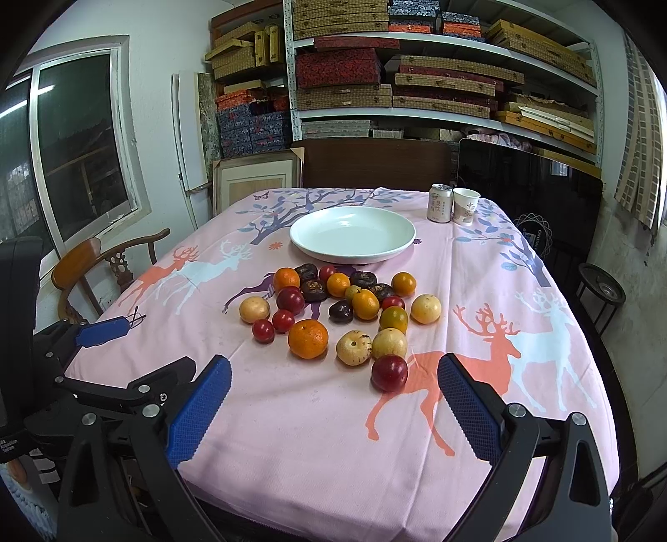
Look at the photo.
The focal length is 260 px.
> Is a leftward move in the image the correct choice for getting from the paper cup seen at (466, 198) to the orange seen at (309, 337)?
yes
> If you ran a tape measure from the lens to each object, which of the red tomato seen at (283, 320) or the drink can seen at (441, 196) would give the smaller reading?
the red tomato
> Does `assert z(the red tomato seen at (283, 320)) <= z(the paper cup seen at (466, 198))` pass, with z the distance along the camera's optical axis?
yes
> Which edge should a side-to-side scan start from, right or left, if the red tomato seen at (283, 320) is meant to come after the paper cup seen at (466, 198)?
right
